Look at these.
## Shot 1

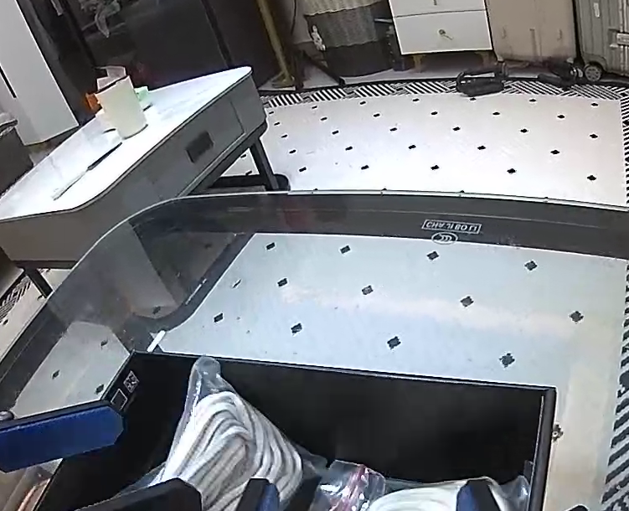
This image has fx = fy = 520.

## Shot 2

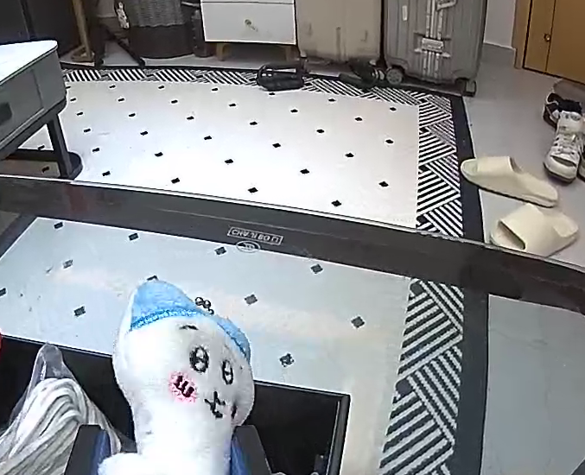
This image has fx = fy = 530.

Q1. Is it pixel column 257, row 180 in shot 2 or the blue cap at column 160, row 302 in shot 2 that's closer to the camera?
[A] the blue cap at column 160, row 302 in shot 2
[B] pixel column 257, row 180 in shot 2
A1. A

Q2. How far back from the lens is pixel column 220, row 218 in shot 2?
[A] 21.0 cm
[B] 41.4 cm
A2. B

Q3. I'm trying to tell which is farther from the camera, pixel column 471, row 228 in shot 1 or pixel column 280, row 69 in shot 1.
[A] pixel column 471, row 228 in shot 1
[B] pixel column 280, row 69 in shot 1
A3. B

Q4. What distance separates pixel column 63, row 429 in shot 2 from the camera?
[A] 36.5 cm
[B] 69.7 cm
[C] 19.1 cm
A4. C

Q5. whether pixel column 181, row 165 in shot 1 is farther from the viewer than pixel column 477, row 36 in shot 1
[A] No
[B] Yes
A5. A

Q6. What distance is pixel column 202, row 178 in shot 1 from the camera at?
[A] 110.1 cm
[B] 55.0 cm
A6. A

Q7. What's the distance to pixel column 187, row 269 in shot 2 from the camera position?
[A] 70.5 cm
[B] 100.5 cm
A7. B

